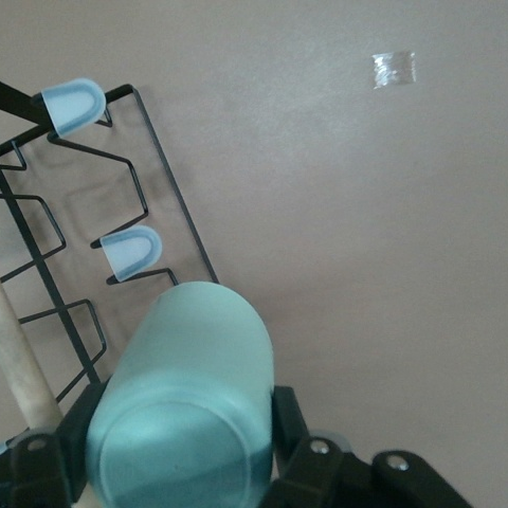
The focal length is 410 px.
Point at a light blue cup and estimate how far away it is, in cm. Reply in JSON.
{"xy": [180, 429], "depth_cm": 11.5}
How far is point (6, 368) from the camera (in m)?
0.15
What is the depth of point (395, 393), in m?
0.33
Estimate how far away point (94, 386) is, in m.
0.15
